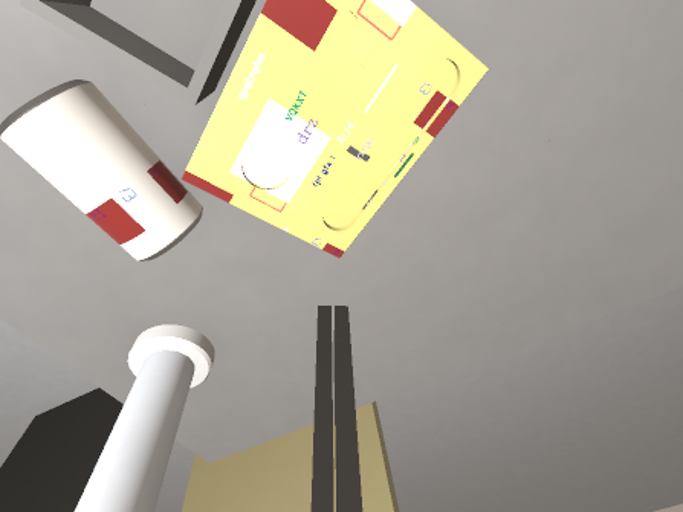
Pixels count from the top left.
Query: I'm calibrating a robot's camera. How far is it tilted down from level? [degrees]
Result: 54
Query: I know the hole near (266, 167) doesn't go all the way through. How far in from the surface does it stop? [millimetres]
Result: 3
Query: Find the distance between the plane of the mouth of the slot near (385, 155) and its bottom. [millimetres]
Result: 5
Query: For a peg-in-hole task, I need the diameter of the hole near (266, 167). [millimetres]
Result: 31
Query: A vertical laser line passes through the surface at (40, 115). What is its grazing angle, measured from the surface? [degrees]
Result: 66
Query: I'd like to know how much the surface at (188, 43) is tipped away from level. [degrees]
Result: 0
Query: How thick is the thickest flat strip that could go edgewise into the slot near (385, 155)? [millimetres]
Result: 25
